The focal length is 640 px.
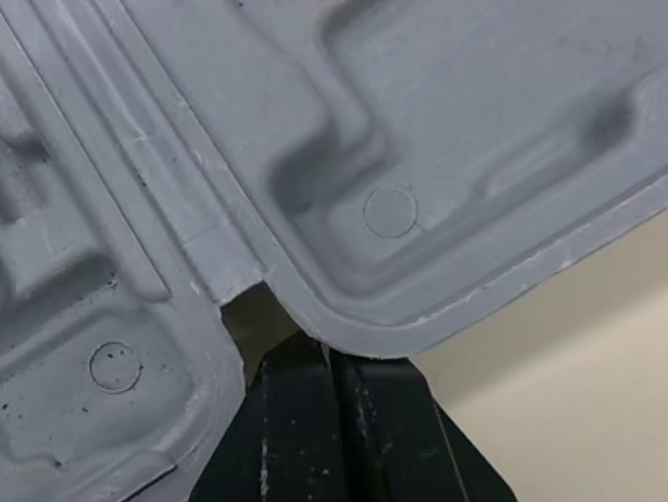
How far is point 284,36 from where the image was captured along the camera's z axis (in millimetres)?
103

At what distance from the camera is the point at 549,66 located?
108 millimetres

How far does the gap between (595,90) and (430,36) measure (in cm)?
2.8

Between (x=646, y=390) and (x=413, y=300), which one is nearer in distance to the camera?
(x=413, y=300)

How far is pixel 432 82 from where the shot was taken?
0.348 ft

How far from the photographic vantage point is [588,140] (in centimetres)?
9.9

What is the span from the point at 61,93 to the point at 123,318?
1.33 inches

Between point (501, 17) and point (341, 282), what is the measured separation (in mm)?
53

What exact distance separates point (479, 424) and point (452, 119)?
49mm

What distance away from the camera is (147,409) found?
94 millimetres

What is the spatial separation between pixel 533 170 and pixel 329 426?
5.4cm

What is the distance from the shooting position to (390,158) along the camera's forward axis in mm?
103

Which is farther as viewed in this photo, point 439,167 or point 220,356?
point 439,167

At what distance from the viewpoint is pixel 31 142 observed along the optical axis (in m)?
0.089

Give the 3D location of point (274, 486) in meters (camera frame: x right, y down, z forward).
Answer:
(-0.006, 0.024, 0.063)

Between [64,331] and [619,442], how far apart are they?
90 mm

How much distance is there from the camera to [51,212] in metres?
0.092

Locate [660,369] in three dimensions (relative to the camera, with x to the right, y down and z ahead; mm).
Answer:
(53, 19, 105)

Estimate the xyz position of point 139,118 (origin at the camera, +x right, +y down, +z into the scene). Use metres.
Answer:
(-0.027, -0.018, 0.087)

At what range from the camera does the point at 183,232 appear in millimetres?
84
